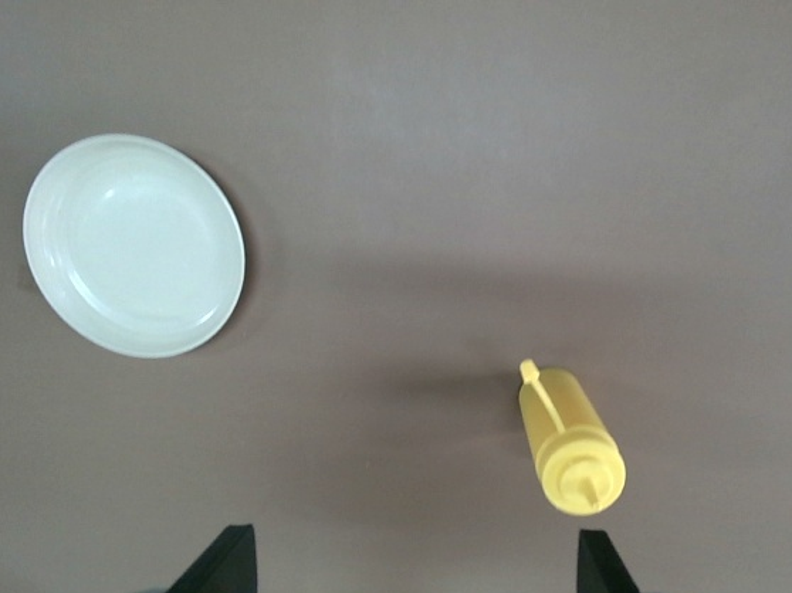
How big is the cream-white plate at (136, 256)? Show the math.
Real span ≈ 20.1 cm
Edges: (50, 161), (218, 329)
Span in the image = √((218 − 50)² + (329 − 161)²) = 238 px
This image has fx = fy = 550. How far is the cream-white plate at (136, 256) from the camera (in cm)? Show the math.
Distance from the camera = focal length × real span ÷ span in the image = 550 × 20.1 ÷ 238 = 46.4 cm
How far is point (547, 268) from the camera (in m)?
0.520
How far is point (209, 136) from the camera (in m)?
0.490
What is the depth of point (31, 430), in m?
0.568
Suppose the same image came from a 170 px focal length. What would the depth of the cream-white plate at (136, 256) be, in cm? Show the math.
Distance from the camera = focal length × real span ÷ span in the image = 170 × 20.1 ÷ 238 = 14.4 cm
